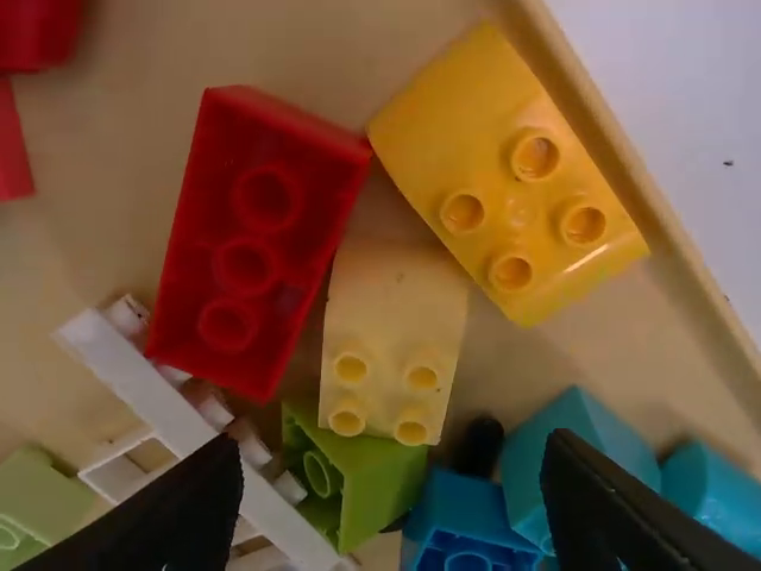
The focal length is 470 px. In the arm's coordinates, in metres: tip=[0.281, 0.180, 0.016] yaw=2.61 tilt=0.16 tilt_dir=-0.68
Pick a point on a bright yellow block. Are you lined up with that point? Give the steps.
Bright yellow block: pixel (488, 131)
Spot straight below the gripper: (406, 393)
Gap right in the image ≈ 0.015 m
Gap up in the image ≈ 0.061 m
Image right, in the arm's axes = (cos(yaw), sin(yaw)) = (cos(2.61), sin(2.61)) = (-0.862, 0.507)
Image up, in the arm's axes = (-sin(yaw), cos(yaw)) = (-0.507, -0.862)
Move = gap right × image right + gap up × image up = 0.015 × (-0.862, 0.507) + 0.061 × (-0.507, -0.862) = (-0.044, -0.045) m
Target = tip + move = (0.281, 0.180) + (-0.044, -0.045) = (0.237, 0.135) m
Distance to move = √((-0.044)² + (-0.045)²) = 0.063 m
Lined up (within 0.02 m)? 0.063 ≥ 0.02, so no
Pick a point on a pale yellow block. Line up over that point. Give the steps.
Pale yellow block: pixel (394, 299)
Spot straight below the gripper: (406, 393)
Gap right in the image ≈ -0.003 m
Gap up in the image ≈ 0.024 m
Image right, in the arm's axes = (cos(yaw), sin(yaw)) = (cos(2.61), sin(2.61)) = (-0.862, 0.507)
Image up, in the arm's axes = (-sin(yaw), cos(yaw)) = (-0.507, -0.862)
Move = gap right × image right + gap up × image up = -0.003 × (-0.862, 0.507) + 0.024 × (-0.507, -0.862) = (-0.010, -0.022) m
Target = tip + move = (0.281, 0.180) + (-0.010, -0.022) = (0.271, 0.158) m
Distance to move = √((-0.010)² + (-0.022)²) = 0.024 m
Lined up before the move (within 0.02 m)? 0.024 ≥ 0.02, so no
